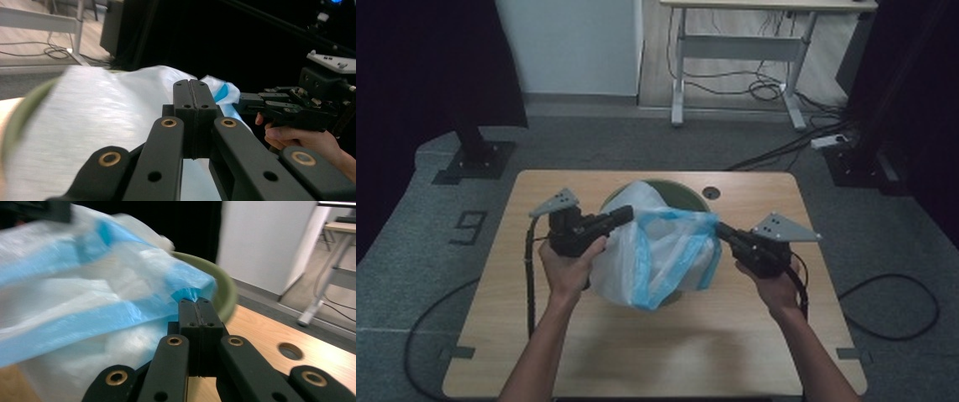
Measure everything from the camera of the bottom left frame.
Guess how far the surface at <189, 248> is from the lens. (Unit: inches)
59.2 in.
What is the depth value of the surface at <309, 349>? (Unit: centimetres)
38.6 cm.
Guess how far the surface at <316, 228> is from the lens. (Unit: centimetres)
158.5 cm.
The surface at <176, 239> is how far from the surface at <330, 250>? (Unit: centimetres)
304.7 cm.
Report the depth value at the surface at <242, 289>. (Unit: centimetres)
187.3 cm.
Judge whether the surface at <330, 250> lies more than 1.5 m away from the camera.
Yes.
